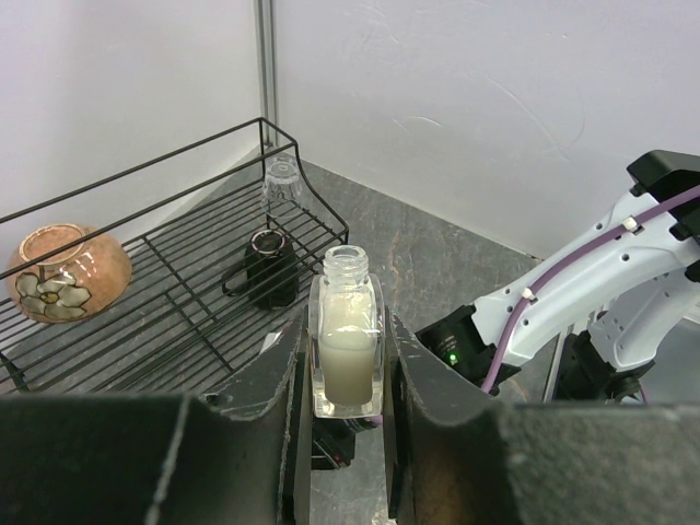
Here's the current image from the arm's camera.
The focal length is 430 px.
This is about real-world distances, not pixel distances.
distance from pixel column 522, row 217 to pixel column 486, row 199 is roughly 0.08 m
From the lens, pixel column 511, row 263 is about 0.82 m away.
The distance between the camera and pixel column 486, row 199 comes out to 0.87 m.
From the lens, pixel column 543, row 235 is about 0.86 m away.
